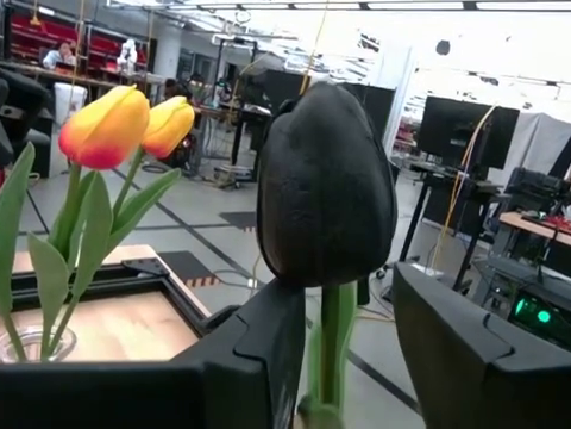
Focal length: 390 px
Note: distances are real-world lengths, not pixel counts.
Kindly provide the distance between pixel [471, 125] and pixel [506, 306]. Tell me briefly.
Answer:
Around 1.34 m.
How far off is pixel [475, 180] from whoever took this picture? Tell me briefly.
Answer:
Maybe 2.72 m.
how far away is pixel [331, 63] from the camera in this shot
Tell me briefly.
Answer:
5.12 m, roughly.
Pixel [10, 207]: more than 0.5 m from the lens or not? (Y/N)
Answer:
N
